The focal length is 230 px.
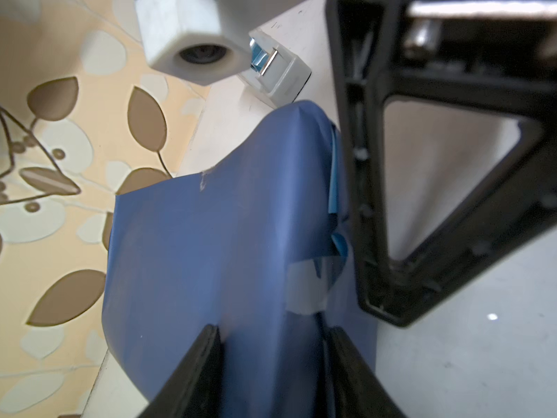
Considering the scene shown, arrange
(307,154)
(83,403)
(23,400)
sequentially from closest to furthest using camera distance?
(307,154) → (23,400) → (83,403)

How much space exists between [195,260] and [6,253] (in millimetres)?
444

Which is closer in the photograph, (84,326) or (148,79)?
(84,326)

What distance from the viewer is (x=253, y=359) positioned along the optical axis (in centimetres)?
7.6

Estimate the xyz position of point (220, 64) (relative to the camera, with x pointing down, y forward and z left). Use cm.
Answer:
(-5.4, 9.2, 2.3)

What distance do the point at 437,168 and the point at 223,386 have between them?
143 mm

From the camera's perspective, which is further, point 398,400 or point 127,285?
point 127,285

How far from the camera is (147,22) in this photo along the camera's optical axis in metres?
0.077

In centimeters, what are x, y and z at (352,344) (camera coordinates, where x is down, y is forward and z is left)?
(4.4, 8.1, -2.6)

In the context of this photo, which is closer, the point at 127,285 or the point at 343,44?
the point at 343,44

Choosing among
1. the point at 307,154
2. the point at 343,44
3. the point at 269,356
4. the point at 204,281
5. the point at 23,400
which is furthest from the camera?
the point at 23,400

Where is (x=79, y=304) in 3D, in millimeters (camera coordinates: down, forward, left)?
(162, 418, 360)

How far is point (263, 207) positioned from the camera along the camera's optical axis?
0.306 feet

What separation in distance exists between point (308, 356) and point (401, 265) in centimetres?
4.1

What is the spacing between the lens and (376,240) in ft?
0.215

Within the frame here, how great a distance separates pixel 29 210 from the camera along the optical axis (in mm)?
372

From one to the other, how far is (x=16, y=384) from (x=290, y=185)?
0.582m

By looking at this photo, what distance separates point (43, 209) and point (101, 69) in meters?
0.252

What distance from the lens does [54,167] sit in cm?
38.9

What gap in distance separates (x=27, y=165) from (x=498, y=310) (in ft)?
1.878

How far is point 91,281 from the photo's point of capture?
42.9 cm

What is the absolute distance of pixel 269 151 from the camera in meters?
0.103

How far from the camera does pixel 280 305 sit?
2.99 inches
